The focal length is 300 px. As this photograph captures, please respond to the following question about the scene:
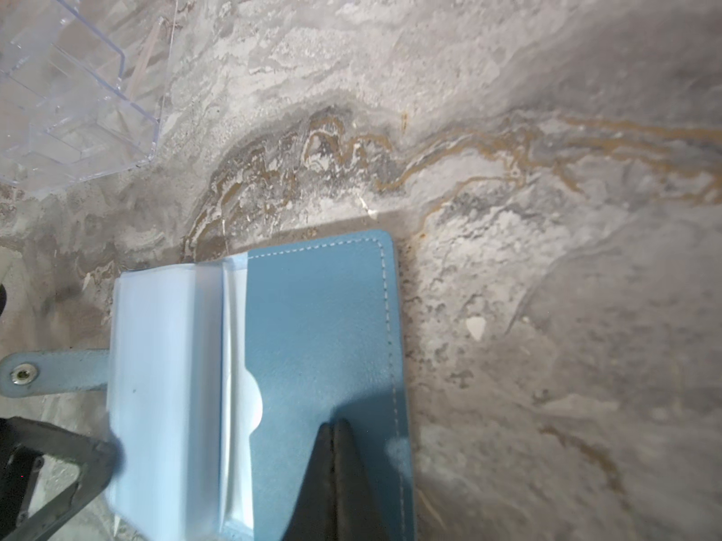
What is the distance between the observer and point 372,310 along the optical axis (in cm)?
9.5

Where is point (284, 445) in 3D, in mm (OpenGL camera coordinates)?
(-26, -56, -101)

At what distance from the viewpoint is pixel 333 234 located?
11.1 centimetres

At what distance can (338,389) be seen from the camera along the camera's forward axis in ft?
0.316

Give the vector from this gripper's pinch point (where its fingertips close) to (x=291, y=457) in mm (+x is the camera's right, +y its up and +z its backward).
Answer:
(-13, -10, -5)

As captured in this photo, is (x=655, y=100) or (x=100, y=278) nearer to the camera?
(x=655, y=100)

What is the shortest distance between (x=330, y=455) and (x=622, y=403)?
0.226 feet

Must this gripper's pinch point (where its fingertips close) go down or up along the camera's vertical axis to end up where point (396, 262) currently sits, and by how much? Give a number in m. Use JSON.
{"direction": "up", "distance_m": 0.051}

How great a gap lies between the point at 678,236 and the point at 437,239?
0.052m

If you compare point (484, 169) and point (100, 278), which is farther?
point (100, 278)

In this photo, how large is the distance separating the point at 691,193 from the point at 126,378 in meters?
0.191

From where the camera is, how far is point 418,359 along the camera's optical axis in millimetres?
94

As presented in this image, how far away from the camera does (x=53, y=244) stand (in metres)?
0.217

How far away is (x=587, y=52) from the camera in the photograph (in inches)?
3.36

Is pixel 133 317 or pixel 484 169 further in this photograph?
pixel 133 317

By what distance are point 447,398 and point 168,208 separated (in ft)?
0.526

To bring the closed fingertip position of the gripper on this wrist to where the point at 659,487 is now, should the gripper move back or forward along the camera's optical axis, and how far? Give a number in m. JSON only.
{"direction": "back", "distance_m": 0.023}

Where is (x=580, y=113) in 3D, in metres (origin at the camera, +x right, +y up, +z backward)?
(0.057, 0.038, -0.084)

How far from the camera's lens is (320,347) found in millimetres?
99

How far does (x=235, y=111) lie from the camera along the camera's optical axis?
0.142 meters

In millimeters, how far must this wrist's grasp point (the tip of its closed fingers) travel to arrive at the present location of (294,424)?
14

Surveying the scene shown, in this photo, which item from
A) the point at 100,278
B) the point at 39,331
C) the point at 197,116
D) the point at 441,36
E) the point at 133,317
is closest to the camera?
the point at 441,36

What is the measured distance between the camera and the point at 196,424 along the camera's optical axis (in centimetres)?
10.8

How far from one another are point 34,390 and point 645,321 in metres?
0.234

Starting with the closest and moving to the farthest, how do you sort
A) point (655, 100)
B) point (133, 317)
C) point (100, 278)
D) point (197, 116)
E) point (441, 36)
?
point (655, 100)
point (441, 36)
point (133, 317)
point (197, 116)
point (100, 278)

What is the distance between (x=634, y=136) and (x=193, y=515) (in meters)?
0.172

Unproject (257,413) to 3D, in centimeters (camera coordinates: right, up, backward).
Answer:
(-3.8, -4.9, -10.8)
